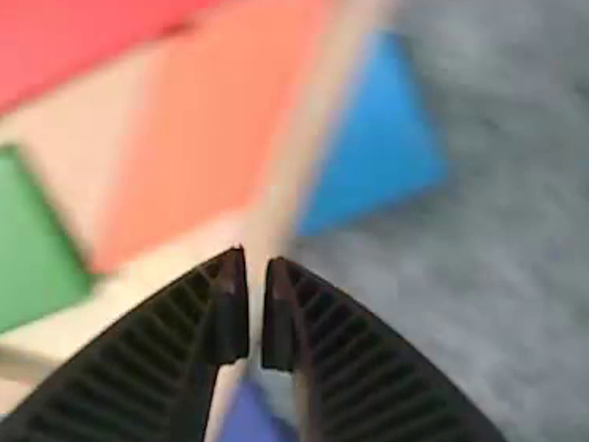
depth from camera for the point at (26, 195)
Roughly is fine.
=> 138 mm.
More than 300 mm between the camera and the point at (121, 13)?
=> No.
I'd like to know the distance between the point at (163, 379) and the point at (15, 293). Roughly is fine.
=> 63 mm.
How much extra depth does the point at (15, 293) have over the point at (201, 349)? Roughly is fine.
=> 39 mm.
